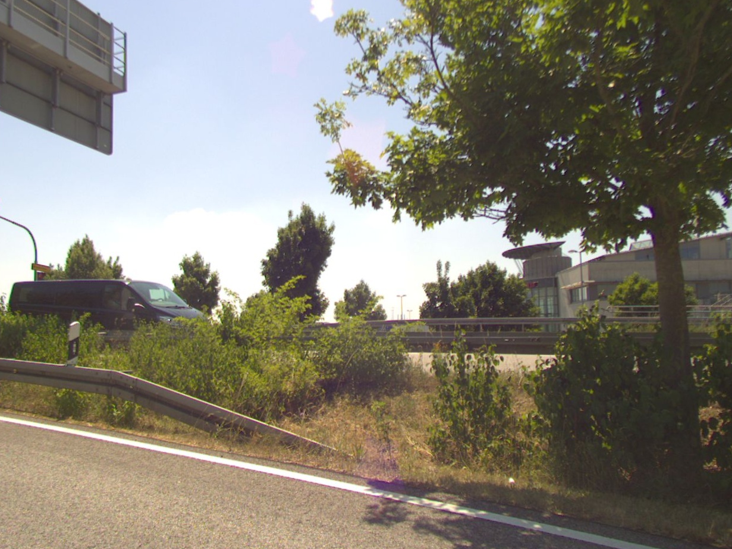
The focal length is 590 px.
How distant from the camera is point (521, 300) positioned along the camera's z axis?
149 ft

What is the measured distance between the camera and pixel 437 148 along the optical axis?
16.4 ft

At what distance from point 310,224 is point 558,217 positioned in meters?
30.3

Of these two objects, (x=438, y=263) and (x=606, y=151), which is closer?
(x=606, y=151)

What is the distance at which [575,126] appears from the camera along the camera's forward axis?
204 inches

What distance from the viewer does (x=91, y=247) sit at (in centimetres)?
4838

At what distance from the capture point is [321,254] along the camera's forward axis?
36168mm

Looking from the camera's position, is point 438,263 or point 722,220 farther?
point 438,263

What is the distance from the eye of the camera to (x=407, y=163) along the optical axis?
221 inches

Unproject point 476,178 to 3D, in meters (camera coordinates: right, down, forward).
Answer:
(0.89, -0.77, 5.02)

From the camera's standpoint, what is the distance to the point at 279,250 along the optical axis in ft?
116

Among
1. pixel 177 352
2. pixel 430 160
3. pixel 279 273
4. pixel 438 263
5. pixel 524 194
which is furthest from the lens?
pixel 438 263

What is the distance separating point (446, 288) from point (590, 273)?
42.4 metres

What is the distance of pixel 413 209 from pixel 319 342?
3.40 m

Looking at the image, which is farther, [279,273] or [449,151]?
[279,273]

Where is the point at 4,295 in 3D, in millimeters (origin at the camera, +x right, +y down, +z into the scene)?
(-7409, 415, 11426)

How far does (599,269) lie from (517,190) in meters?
74.9

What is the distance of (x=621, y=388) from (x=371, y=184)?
2893 millimetres

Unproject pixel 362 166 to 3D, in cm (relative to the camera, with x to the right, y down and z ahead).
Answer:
(-5, -105, 601)

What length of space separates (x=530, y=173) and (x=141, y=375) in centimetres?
603

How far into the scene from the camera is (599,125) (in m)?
5.25

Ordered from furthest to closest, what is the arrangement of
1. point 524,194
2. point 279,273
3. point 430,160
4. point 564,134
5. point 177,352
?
point 279,273 → point 177,352 → point 524,194 → point 564,134 → point 430,160

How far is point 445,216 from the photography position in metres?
5.99
